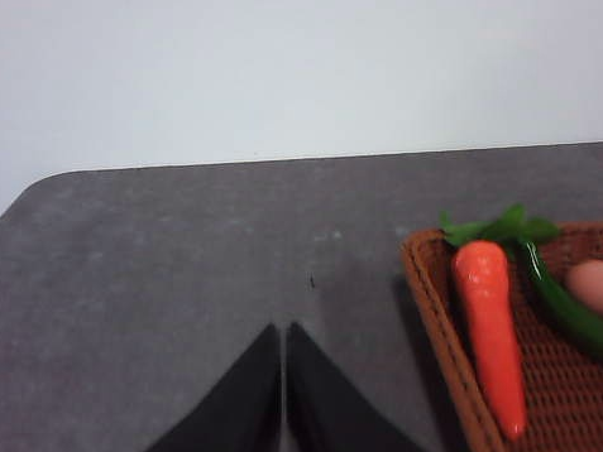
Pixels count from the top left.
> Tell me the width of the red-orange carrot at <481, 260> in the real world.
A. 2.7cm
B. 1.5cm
A
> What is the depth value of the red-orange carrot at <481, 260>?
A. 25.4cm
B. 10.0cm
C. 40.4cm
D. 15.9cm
C
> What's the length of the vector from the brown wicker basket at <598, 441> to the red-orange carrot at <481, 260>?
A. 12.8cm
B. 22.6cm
A
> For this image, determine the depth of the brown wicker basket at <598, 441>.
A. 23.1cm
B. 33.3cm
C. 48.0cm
B
